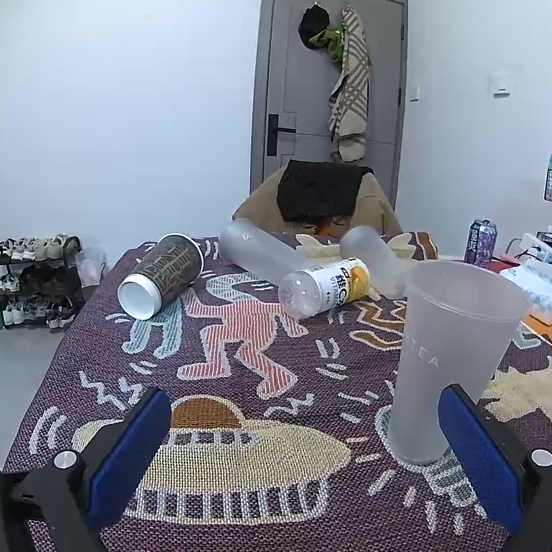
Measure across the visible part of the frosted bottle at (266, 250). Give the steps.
Actual span ≈ 7.3 cm
Opposite edges: (252, 274), (275, 236)
Apparent span = √((275 − 252)² + (274 − 236)²) = 44 px
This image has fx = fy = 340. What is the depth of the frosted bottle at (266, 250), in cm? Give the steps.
Depth = focal length × actual span / apparent span = 340 × 7.3 / 44 = 56.4 cm
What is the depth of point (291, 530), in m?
0.188
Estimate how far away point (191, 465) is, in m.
0.227
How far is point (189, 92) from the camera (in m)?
1.492
